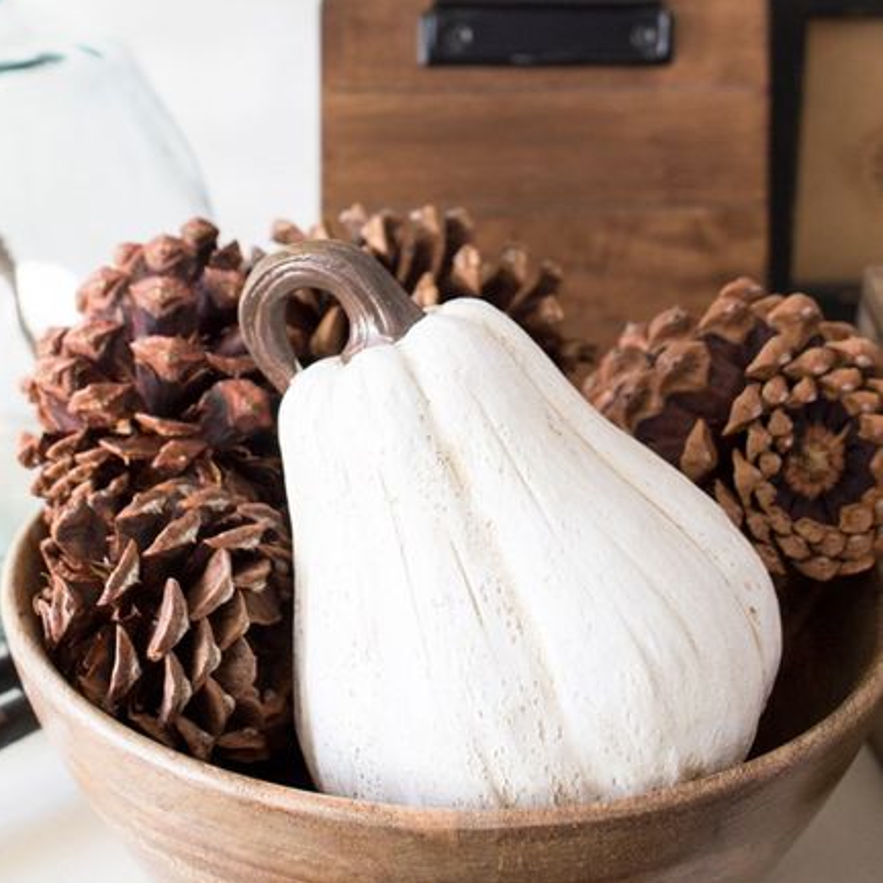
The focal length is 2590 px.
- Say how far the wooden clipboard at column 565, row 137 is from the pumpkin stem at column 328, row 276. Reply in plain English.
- The 3D distance between the wooden clipboard at column 565, row 137 and the pumpkin stem at column 328, row 276 comes to 305mm.
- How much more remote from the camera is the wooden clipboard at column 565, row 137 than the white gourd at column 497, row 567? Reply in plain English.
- Along the depth axis, the wooden clipboard at column 565, row 137 lies beyond the white gourd at column 497, row 567 by 323mm.
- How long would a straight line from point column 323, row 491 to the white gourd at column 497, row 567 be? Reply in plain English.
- A string stretched from point column 323, row 491 to the white gourd at column 497, row 567 would measure 46mm.
